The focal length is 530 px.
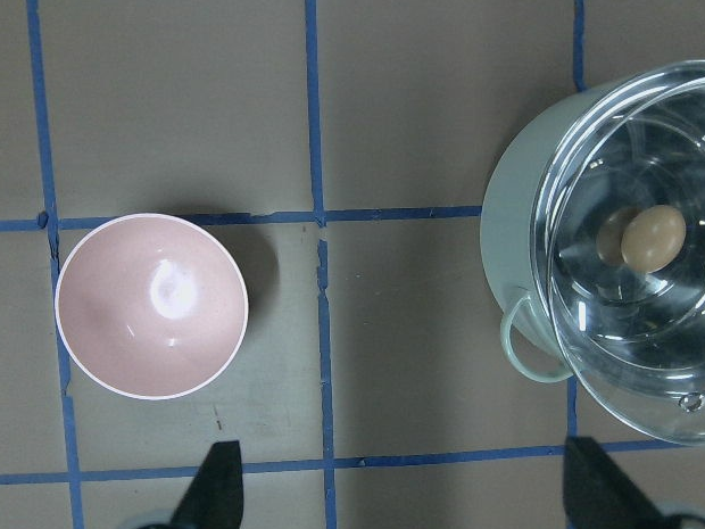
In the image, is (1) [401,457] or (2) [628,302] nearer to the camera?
(2) [628,302]

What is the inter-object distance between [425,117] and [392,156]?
4.6 centimetres

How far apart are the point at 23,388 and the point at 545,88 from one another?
0.555 metres

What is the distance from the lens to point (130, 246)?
461 mm

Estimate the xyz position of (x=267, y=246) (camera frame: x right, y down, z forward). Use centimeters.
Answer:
(-7.8, -1.7, 48.4)

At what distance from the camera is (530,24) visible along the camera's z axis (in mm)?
472

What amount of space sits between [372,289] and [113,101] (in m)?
0.285

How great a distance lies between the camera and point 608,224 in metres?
0.457

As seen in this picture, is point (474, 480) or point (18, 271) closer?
point (18, 271)

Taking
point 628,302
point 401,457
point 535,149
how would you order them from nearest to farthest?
point 535,149
point 628,302
point 401,457

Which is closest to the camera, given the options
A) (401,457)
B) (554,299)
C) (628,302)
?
(554,299)

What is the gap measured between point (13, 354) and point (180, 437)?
17.0cm

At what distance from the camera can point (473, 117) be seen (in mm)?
479

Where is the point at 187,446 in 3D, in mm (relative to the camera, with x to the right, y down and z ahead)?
(-157, 172, 501)

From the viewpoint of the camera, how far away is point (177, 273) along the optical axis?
478mm

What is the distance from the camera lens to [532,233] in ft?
1.186

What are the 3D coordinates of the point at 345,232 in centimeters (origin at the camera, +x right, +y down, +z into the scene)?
(-0.7, -2.9, 48.6)

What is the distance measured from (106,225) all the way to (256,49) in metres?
0.199

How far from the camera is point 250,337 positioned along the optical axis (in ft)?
1.616

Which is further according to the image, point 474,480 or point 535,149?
point 474,480

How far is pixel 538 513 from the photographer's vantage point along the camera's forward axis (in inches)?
20.57

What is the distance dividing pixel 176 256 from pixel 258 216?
0.265 ft

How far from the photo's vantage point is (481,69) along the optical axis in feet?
1.558
